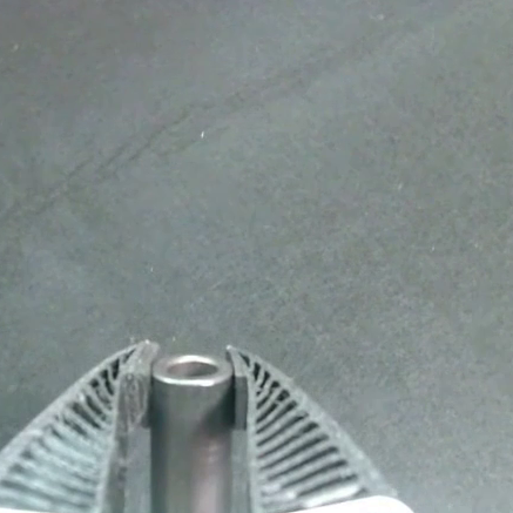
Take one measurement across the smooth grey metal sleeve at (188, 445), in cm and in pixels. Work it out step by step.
Physical size: about 1.9 cm
Edges: (152, 445), (230, 445)
Size in the image = 230 - 152 = 78 px
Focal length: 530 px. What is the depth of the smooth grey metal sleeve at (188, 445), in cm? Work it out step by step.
Depth = focal length * physical size / size in the image = 530 * 1.9 / 78 = 12.9 cm
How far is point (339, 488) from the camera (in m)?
0.086
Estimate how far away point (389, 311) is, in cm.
22.2
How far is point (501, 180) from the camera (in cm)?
25.7
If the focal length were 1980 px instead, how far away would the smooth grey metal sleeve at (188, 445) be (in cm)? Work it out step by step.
Depth = focal length * physical size / size in the image = 1980 * 1.9 / 78 = 48.2 cm
